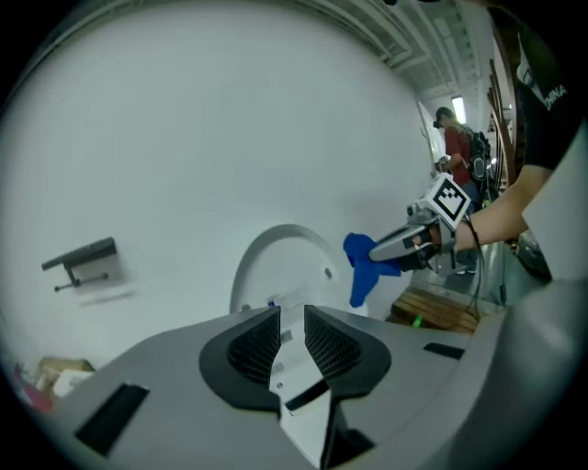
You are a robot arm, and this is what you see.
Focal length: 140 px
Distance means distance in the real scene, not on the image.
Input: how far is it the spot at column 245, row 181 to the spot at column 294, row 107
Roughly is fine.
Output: That's roughly 34 centimeters.
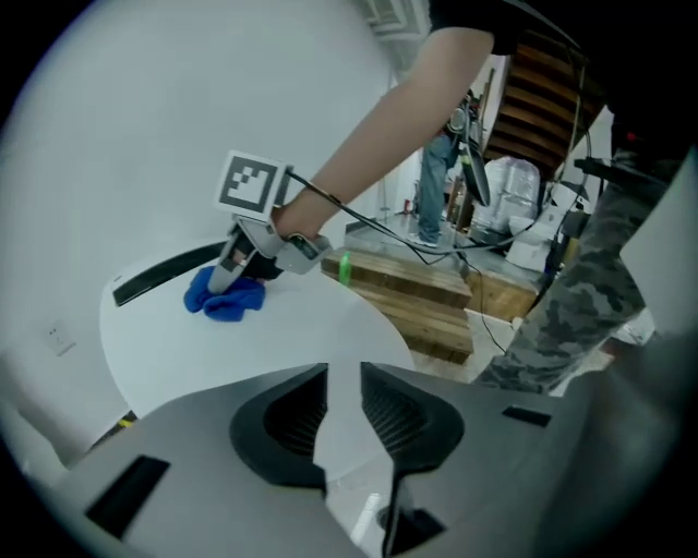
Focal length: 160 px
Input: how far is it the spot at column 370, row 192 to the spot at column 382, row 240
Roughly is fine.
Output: That's roughly 74 centimeters.
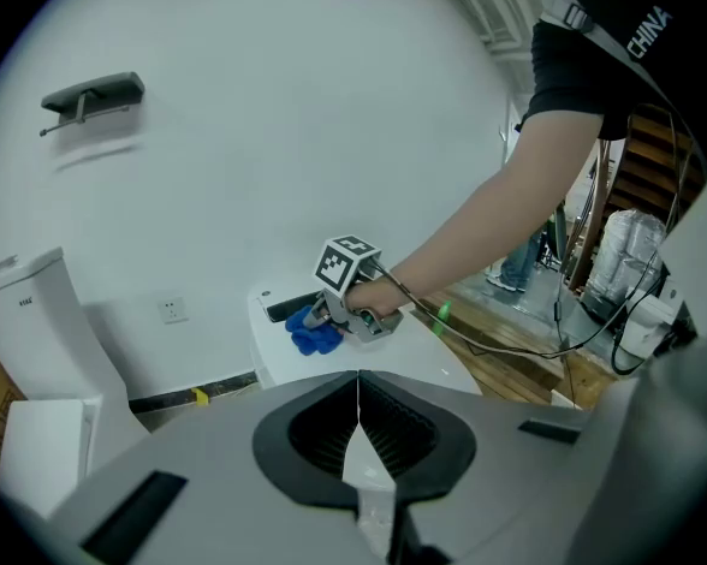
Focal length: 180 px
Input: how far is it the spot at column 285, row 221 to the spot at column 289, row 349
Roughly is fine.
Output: That's roughly 40 centimeters.
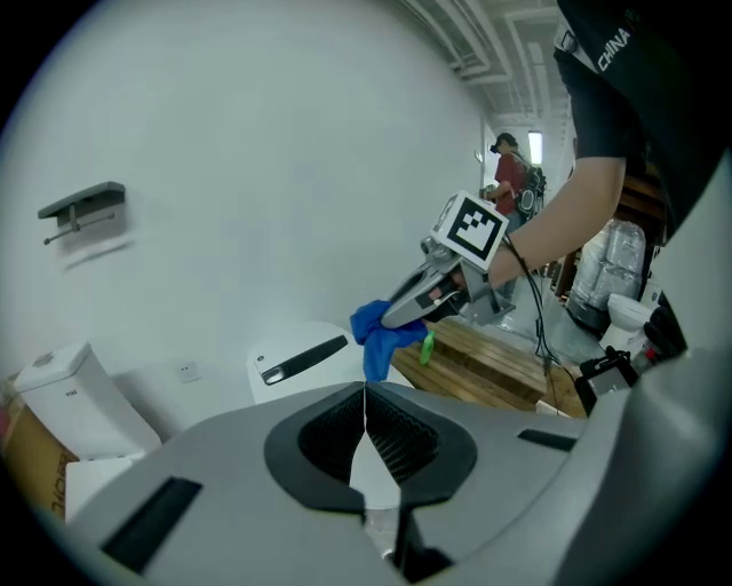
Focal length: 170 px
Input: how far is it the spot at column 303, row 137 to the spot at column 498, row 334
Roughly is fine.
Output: That's roughly 163 centimeters.
